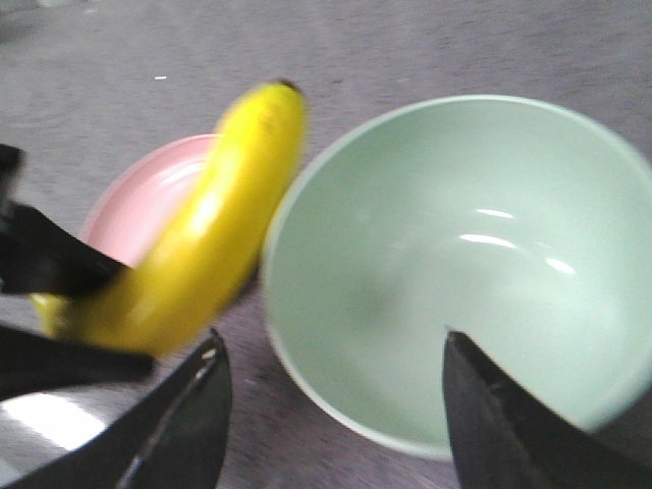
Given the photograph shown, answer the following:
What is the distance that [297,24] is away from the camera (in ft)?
1.968

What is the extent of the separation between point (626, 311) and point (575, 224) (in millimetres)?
62

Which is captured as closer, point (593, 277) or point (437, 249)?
point (593, 277)

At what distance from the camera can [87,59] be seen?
0.771 m

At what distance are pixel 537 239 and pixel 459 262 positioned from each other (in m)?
0.049

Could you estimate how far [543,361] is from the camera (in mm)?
269

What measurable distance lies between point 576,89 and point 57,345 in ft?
1.265

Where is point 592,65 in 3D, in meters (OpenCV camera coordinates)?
(0.206, -0.132, 0.396)

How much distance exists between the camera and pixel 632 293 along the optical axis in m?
0.230

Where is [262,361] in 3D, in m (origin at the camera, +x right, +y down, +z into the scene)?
(-0.048, 0.090, 0.353)

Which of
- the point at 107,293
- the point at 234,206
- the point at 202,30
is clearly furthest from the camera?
the point at 202,30

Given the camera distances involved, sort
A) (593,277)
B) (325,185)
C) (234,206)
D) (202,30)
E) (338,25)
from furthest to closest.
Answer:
(202,30), (338,25), (325,185), (593,277), (234,206)

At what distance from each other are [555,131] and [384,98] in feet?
0.740

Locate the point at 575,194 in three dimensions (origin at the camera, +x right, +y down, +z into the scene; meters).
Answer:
(0.132, -0.022, 0.271)

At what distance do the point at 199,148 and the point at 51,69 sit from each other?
467mm

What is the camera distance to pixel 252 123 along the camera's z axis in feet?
0.675

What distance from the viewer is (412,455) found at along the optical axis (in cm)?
28.1

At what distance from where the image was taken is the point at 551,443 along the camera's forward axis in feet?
0.236

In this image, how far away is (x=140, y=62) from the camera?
27.54 inches

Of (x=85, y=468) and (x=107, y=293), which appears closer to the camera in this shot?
(x=85, y=468)

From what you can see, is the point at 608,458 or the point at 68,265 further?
the point at 68,265

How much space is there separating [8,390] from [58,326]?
41 mm

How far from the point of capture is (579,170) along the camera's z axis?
0.263 metres
